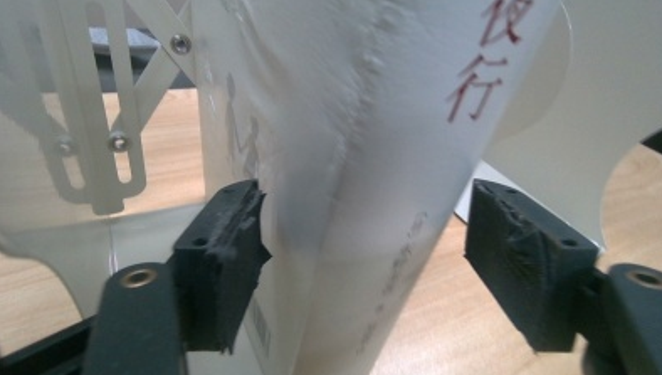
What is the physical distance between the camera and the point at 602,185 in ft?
0.85

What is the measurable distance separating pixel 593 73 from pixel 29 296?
1.163 ft

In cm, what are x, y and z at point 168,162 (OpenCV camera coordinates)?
(-11.7, -1.8, 26.0)

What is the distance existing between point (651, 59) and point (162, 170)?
0.32 metres

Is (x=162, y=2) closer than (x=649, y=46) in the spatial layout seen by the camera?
Yes

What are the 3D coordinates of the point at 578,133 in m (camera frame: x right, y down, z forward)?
(0.179, -0.039, 0.265)

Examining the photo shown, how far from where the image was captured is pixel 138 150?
19.2 cm

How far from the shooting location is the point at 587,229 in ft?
0.90

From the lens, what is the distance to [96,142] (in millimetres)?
169

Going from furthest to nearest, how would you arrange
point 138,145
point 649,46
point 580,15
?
point 580,15 → point 649,46 → point 138,145

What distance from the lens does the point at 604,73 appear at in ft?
0.80

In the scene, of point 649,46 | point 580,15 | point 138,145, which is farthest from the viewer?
point 580,15

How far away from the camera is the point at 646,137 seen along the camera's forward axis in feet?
0.76

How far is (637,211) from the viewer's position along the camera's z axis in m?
0.32

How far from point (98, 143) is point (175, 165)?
8.8cm

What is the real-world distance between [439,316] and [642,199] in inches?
10.93

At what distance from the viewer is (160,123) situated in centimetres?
29.5

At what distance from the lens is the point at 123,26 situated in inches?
6.17

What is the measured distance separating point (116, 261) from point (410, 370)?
157 millimetres

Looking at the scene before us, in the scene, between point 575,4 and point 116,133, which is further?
point 575,4

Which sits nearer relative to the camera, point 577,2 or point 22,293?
point 22,293

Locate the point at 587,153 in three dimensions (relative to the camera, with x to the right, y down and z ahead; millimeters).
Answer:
(184, -24, 263)

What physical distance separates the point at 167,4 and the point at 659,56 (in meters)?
0.28
